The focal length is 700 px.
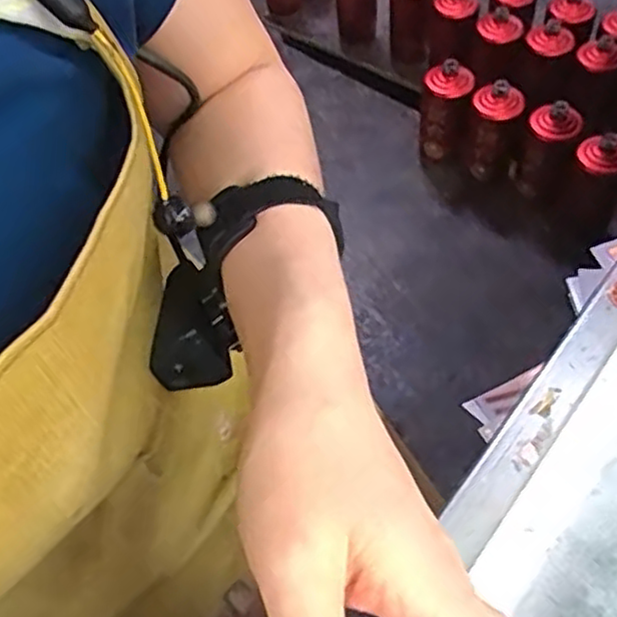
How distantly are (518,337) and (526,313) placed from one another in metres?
0.041

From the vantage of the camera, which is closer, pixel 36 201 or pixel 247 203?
pixel 36 201

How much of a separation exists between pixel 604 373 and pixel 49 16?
0.936 feet

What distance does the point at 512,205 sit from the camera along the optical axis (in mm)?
1133

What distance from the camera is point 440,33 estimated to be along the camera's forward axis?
1.298m

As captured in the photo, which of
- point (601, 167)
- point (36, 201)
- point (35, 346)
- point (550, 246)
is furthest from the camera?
point (550, 246)

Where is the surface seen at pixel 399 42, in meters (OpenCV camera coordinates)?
(0.181, -0.532, 1.396)

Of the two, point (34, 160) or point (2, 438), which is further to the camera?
point (34, 160)

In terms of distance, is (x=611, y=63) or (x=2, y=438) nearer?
(x=2, y=438)

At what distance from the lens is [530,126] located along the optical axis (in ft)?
3.540

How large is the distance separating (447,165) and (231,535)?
922 mm

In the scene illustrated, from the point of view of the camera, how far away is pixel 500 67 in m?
1.233

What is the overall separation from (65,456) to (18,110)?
4.08 inches

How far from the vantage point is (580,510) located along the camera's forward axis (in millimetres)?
313

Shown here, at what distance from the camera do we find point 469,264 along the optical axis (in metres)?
1.169

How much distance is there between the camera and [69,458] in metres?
0.211

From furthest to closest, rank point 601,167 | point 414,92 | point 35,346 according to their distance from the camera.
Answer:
1. point 414,92
2. point 601,167
3. point 35,346

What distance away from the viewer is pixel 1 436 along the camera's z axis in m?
0.176

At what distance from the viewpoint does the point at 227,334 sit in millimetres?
325

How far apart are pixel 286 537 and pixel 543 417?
0.189 m

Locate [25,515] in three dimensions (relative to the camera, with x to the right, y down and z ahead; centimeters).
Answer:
(-8.1, 5.9, 20.3)

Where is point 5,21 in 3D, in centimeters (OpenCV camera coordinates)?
(-8.6, -8.1, 19.8)

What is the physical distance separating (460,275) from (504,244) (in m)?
0.087
